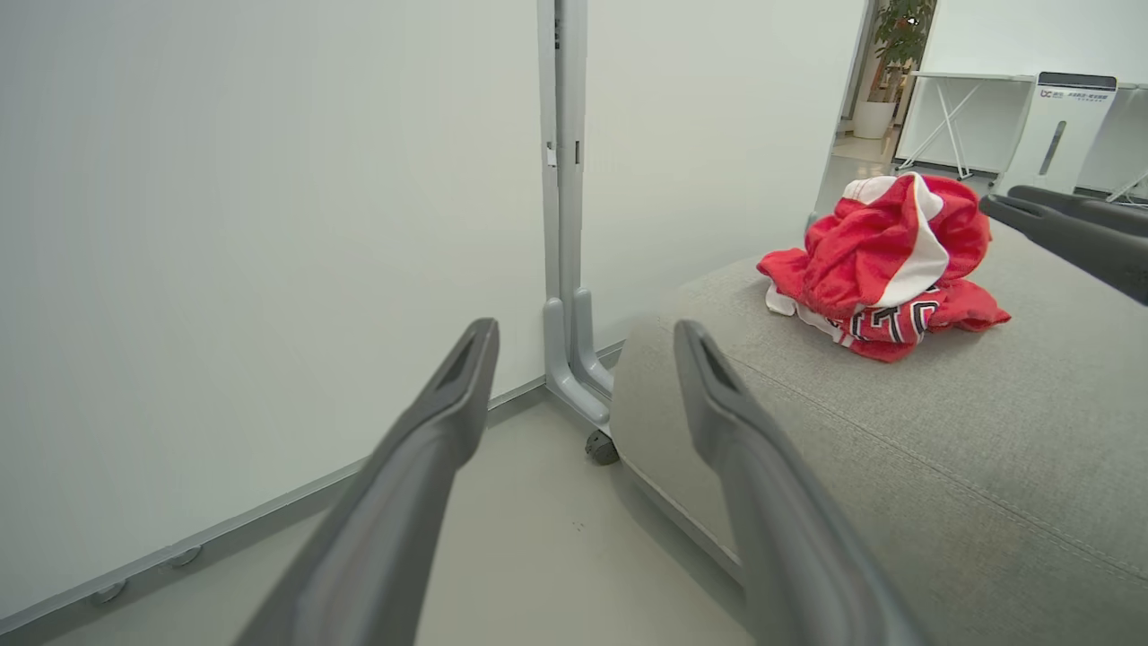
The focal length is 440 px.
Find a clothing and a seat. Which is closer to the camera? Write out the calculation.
Clothing: pixel (883, 264), depth ≈ 39.2 cm
Seat: pixel (941, 449), depth ≈ 33.0 cm
Depths: 33.0 < 39.2
Answer: seat
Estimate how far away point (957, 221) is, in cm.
37.9
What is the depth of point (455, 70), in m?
0.518
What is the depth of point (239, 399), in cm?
49.6
